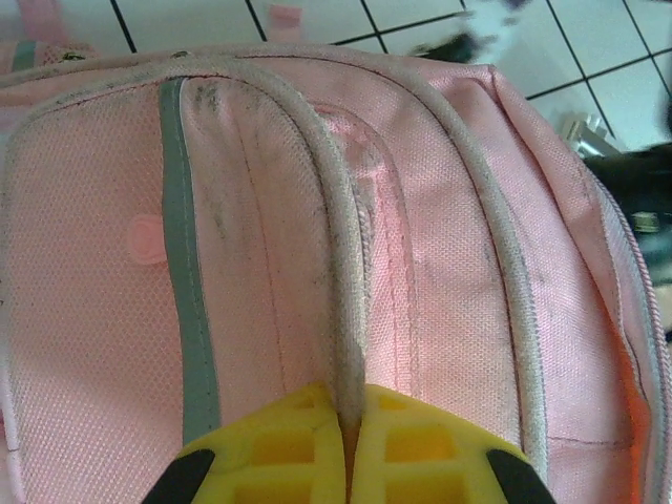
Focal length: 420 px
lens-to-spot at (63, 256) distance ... 10.9 centimetres
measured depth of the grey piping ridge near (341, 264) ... 8.3 centimetres
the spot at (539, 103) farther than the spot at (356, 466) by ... 33.6 centimetres
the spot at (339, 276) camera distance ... 8.3 centimetres
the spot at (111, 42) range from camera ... 30.9 centimetres
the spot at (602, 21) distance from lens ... 43.7 centimetres
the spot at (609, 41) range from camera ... 43.5 centimetres
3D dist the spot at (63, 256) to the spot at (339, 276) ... 7.8 centimetres
